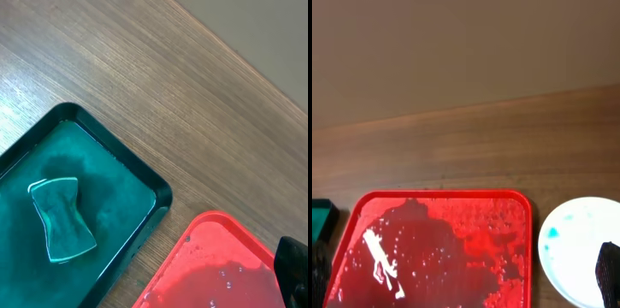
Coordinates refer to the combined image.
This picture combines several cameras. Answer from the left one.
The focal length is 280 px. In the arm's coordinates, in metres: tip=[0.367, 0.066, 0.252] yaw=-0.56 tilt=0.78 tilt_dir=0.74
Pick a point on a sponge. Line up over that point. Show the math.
Sponge: pixel (62, 217)
Where the gripper would land: (81, 240)
Offset right in the image ≈ -0.023 m
Offset up in the image ≈ 0.025 m
Image right, in the arm's axes = (cos(yaw), sin(yaw)) = (cos(-0.56), sin(-0.56)) = (0.847, -0.531)
Image up, in the arm's axes = (-sin(yaw), cos(yaw)) = (0.531, 0.847)
Move = offset right × image right + offset up × image up = -0.023 × (0.847, -0.531) + 0.025 × (0.531, 0.847) = (-0.006, 0.033) m
New position = tip + move = (0.367, 0.066) + (-0.006, 0.033) = (0.361, 0.099) m
Length of the move = √((-0.006)² + 0.033²) = 0.034 m
Already lined up (within 0.02 m)? 0.034 ≥ 0.02, so no
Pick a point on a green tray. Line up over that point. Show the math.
Green tray: pixel (116, 201)
Where the gripper would land: (81, 240)
Offset right in the image ≈ 0.044 m
Offset up in the image ≈ 0.049 m
Image right, in the arm's axes = (cos(yaw), sin(yaw)) = (cos(-0.56), sin(-0.56)) = (0.847, -0.531)
Image up, in the arm's axes = (-sin(yaw), cos(yaw)) = (0.531, 0.847)
Move = offset right × image right + offset up × image up = 0.044 × (0.847, -0.531) + 0.049 × (0.531, 0.847) = (0.063, 0.018) m
New position = tip + move = (0.367, 0.066) + (0.063, 0.018) = (0.430, 0.084) m
Length of the move = √(0.063² + 0.018²) = 0.066 m
Already lined up (within 0.02 m)? 0.066 ≥ 0.02, so no
